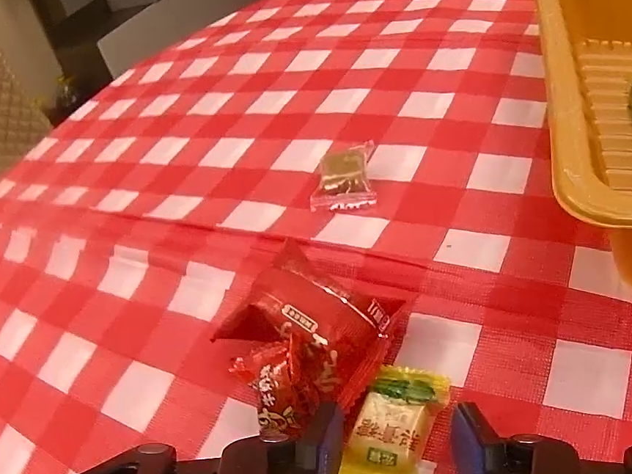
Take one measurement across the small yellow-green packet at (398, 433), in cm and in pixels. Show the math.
True span ≈ 2.3 cm
Edges: (356, 421), (424, 441)
Span in pixels = √((424 − 356)² + (441 − 421)²) = 71 px
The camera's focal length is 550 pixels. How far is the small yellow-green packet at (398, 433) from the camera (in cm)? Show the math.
Depth = focal length × true span / span in pixels = 550 × 2.3 / 71 = 17.8 cm
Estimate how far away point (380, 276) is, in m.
0.221
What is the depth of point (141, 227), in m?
0.274
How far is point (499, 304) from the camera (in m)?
0.204
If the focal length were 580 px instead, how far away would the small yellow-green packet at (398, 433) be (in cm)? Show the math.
Depth = focal length × true span / span in pixels = 580 × 2.3 / 71 = 18.8 cm
